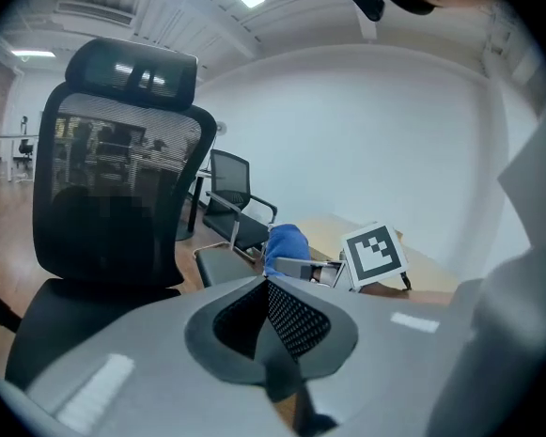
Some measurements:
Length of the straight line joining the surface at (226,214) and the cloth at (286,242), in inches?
I get 41.9 inches.
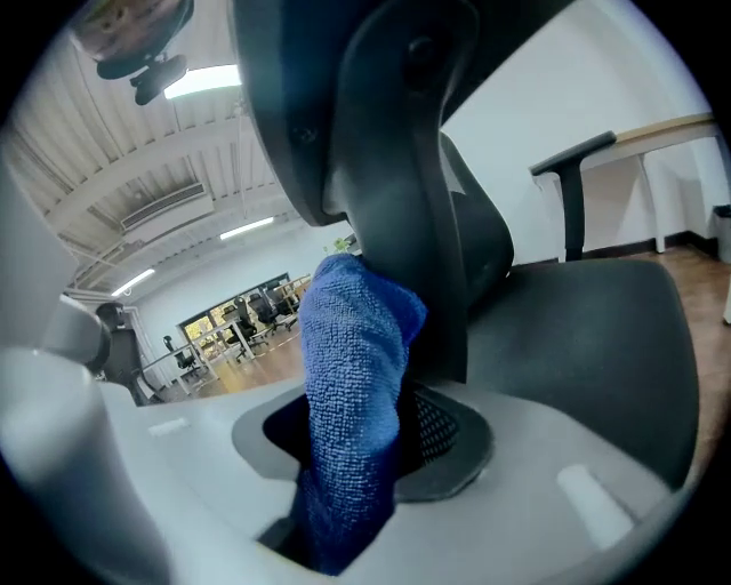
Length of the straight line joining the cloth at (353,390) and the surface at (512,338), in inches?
I get 11.7 inches.
